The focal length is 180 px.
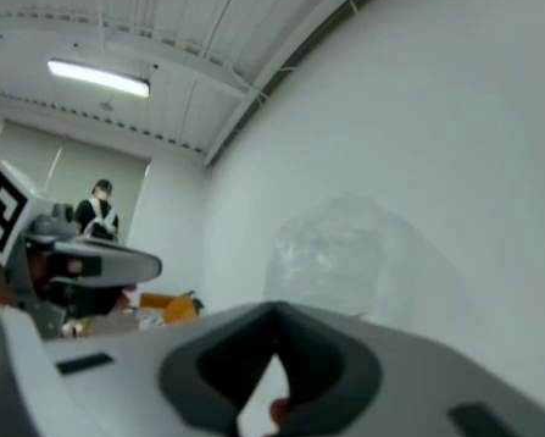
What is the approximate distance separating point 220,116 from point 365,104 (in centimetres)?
210.9

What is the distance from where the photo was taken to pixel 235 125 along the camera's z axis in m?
2.139

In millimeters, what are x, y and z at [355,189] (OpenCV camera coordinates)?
(278, -95, 581)

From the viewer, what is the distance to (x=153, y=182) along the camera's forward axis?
9.035ft

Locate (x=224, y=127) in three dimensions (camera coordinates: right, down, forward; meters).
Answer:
(-0.589, -1.120, 2.095)

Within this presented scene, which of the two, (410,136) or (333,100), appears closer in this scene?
(410,136)

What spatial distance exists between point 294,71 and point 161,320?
8.975 feet

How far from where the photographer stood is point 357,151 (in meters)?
0.602

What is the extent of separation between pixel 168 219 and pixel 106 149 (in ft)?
5.980

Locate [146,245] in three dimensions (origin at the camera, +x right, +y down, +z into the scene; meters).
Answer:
(-1.961, 0.437, 2.552)

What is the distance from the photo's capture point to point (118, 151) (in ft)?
8.699

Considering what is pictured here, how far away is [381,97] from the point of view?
0.542 meters

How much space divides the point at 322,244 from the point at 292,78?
1.493 m

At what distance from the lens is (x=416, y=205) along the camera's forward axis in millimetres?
398

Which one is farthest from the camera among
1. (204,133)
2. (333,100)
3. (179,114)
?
(204,133)

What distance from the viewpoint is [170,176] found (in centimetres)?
291.0

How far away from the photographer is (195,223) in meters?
2.976

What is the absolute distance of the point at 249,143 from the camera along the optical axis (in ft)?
5.733

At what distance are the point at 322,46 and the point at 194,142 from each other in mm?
2532

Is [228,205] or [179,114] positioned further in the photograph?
[179,114]

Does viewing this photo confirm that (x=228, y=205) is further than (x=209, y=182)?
No

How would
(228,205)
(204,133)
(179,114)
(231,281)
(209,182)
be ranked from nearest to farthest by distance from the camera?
(231,281), (228,205), (179,114), (204,133), (209,182)

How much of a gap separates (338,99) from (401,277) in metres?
0.794
